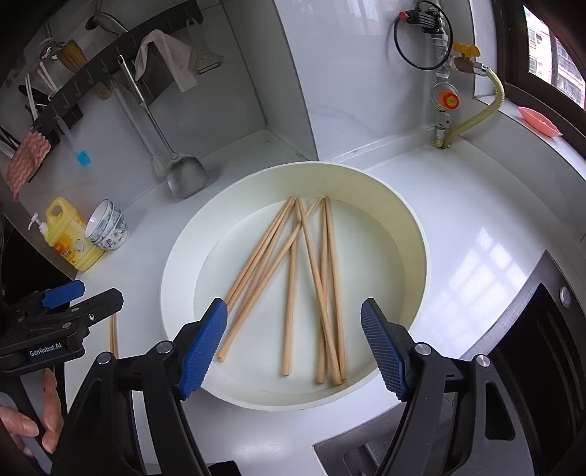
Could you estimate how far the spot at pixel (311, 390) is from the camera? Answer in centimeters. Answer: 18.1
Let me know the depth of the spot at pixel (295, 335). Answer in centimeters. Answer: 21.8
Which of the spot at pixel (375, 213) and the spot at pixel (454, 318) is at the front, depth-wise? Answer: spot at pixel (454, 318)
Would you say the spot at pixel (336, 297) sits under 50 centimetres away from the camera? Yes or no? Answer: Yes
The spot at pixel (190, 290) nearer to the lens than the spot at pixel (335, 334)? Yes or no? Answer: No
